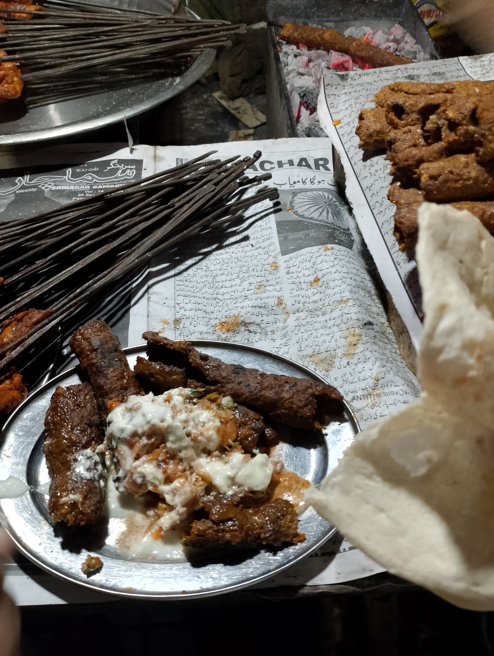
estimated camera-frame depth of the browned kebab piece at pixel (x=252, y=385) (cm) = 38.4
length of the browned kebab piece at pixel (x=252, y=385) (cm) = 13.0
